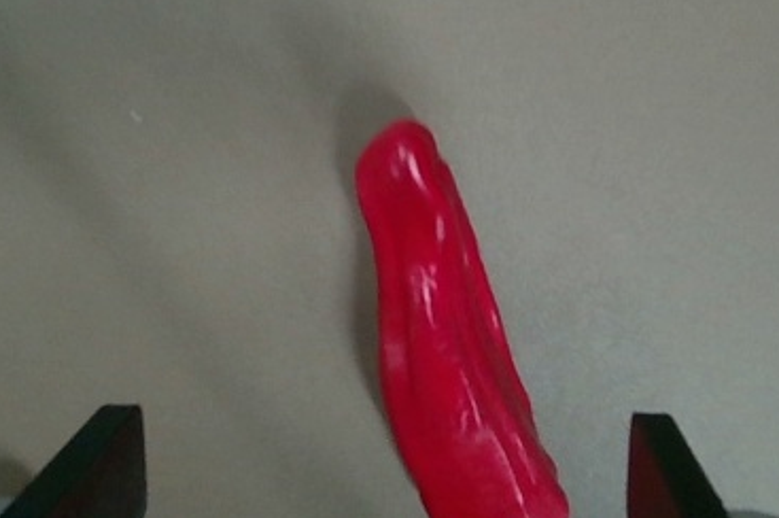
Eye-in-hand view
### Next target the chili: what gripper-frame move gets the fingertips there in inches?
right: 0.5, up: 0.0 and forward: 2.4

